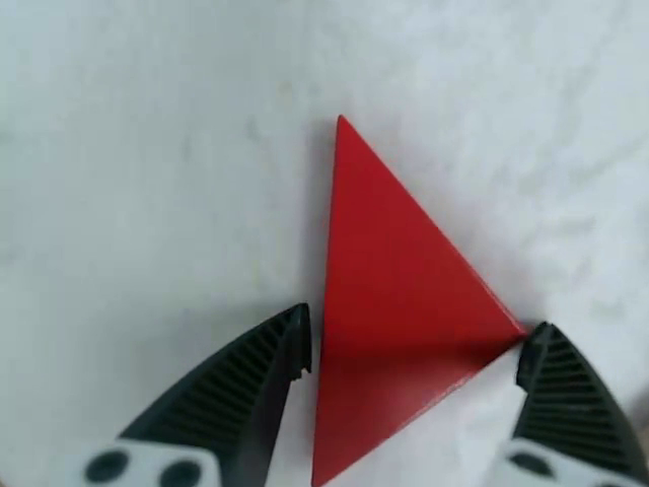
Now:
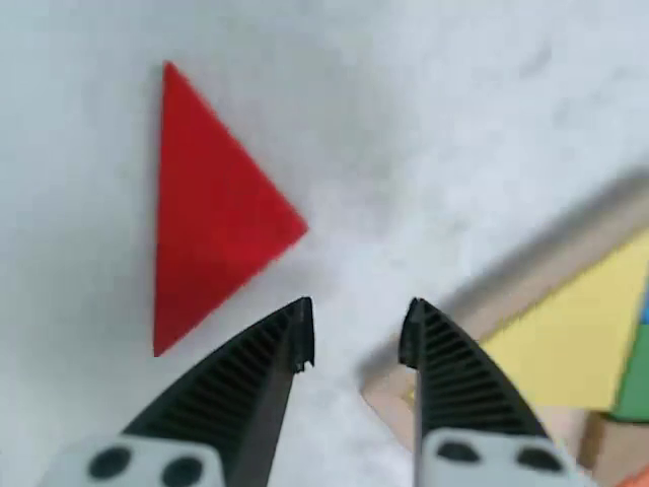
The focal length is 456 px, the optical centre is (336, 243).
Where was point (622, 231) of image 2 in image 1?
out of view
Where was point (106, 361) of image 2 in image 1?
hidden
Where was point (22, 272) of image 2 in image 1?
[127, 356]
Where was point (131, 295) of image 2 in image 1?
hidden
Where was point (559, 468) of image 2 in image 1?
on the gripper
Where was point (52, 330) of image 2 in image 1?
hidden
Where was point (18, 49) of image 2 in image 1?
[98, 96]
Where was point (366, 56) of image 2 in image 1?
[522, 31]
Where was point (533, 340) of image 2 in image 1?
out of view
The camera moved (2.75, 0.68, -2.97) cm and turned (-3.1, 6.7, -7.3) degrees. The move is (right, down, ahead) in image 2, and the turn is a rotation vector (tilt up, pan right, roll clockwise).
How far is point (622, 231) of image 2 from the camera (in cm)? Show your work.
Match in image 1: out of view, so can't triangulate
Estimated depth: about 14.0 cm
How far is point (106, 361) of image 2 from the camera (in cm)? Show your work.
Match in image 1: hidden, so can't triangulate
Estimated depth: about 16.1 cm
